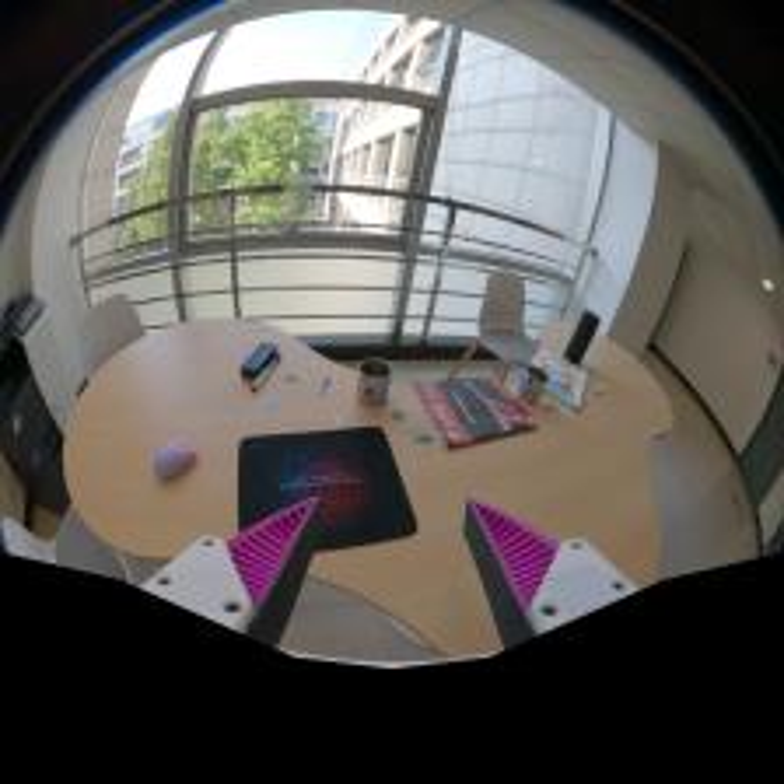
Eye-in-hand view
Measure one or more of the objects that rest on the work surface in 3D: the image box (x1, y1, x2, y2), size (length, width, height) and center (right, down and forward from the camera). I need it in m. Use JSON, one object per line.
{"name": "pink purple computer mouse", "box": [154, 441, 196, 480], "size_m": [0.093, 0.056, 0.036], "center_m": [-0.404, 0.129, 0.453]}

